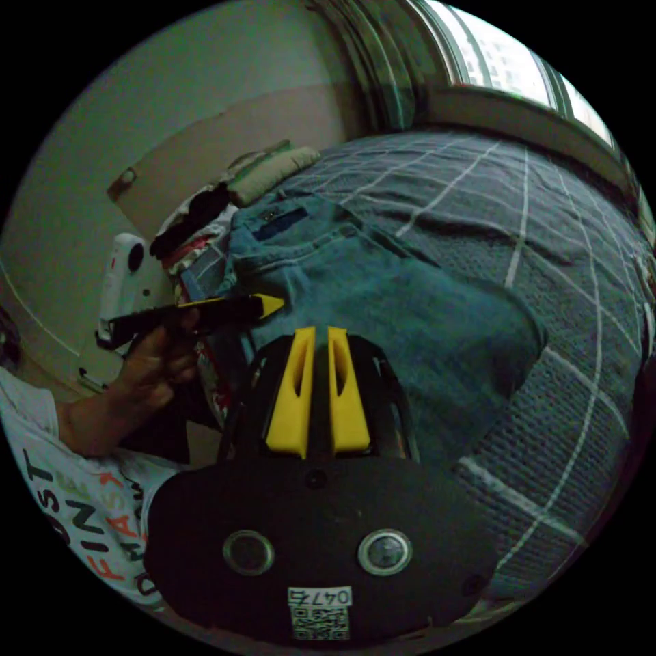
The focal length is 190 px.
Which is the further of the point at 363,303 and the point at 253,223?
the point at 253,223

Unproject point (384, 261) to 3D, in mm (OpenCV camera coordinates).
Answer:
(72, -98, 244)

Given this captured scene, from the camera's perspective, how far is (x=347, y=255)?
0.269 m

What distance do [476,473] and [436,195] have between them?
491 millimetres

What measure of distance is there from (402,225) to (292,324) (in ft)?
0.867

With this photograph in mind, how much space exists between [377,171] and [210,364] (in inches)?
26.48

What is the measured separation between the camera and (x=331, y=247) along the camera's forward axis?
28.7 cm

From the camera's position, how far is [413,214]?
0.303 m

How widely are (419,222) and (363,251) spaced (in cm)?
14.1

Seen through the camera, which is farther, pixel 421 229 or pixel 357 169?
pixel 357 169

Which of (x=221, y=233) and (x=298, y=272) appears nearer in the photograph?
(x=298, y=272)

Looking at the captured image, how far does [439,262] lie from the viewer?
0.242 meters

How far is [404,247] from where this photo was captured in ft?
0.809

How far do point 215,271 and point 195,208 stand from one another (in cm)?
31.7

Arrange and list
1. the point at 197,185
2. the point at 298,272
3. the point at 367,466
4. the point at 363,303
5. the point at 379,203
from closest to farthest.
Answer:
the point at 367,466, the point at 363,303, the point at 298,272, the point at 379,203, the point at 197,185

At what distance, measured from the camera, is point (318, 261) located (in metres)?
0.277

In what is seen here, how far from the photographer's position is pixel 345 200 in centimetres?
40.6

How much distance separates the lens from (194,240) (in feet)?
1.657

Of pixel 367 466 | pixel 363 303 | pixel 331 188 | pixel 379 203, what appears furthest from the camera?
pixel 331 188

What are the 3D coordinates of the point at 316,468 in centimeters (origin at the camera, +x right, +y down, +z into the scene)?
(-0.4, 3.9, 4.8)

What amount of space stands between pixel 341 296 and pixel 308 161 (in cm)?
95.8

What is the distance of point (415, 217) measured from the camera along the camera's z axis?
300 mm

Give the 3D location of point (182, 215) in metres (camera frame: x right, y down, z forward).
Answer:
(-0.486, -0.389, 0.449)
